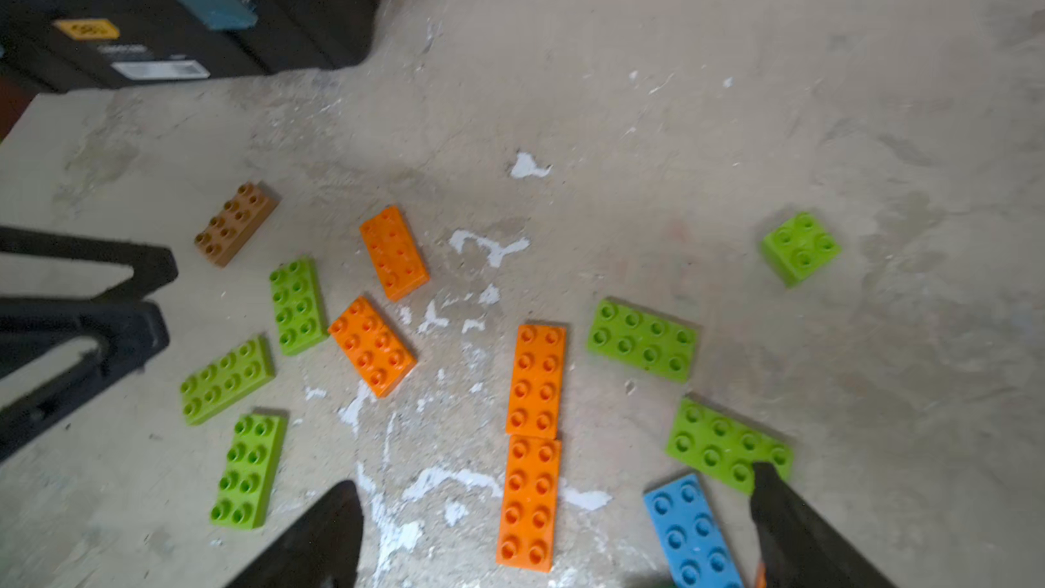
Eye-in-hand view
[request] If the image were flipped so that left becomes right, which side of the blue brick near 701,566 would the orange brick near 373,347 be on, right or left? Return JSON.
[reply] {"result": "right"}
[request] Swinging the camera left or right would put the lime brick near 231,377 closer to the centre of view. Which is it? Return JSON.
[reply] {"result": "left"}
[request] Reading the image from its top edge downward, does the blue brick near 701,566 come before the lime brick near 231,377? Return JSON.
[reply] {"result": "no"}
[request] Would the blue brick near 701,566 be cut away before the middle if you cropped the photo bit by bit from its left side? Return JSON.
[reply] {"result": "no"}
[request] If this image were a map with north pointing up, which of the orange brick near 373,347 or the blue brick near 701,566 would lie further north? Return JSON.
[reply] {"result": "the orange brick"}
